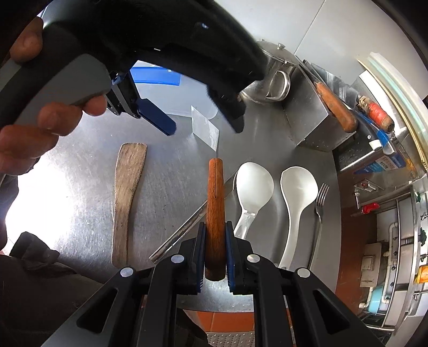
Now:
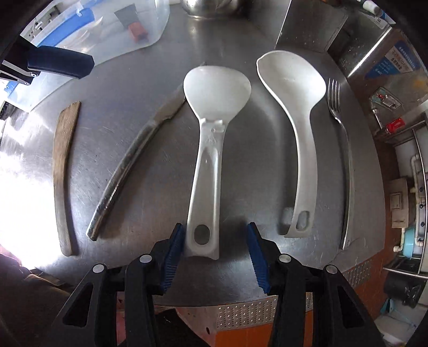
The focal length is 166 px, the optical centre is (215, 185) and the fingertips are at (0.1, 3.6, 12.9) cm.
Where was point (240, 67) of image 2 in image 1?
[266, 160]
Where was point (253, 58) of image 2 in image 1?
[277, 155]
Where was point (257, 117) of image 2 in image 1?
[271, 207]
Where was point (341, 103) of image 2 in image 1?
[326, 198]
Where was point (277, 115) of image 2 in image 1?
[282, 208]
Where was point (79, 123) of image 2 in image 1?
[146, 166]
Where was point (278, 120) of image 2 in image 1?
[282, 211]
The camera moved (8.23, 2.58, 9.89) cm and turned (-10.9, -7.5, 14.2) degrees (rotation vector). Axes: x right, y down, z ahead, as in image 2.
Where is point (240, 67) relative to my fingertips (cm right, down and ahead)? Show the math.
Match in image 1: (266, 160)
Lens distortion: too large to triangulate
Depth ≈ 14.4 cm
Right of the camera ≈ 2.7 cm
Down from the camera ≈ -12.8 cm
From the fingertips = (right, down, depth) - fingertips = (2.7, -12.8, 14.4) - (0.1, 3.6, 12.9) = (2.6, -16.4, 1.5) cm
Would the fingertips close on that exact spot? no
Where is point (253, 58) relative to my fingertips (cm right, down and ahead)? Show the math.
Match in image 1: (277, 155)
Lens distortion: too large to triangulate
Depth ≈ 14.6 cm
Right of the camera ≈ 4.4 cm
Down from the camera ≈ -14.7 cm
From the fingertips = (right, down, depth) - fingertips = (4.4, -14.7, 14.6) - (0.1, 3.6, 12.9) = (4.3, -18.3, 1.7) cm
Would the fingertips close on that exact spot? no
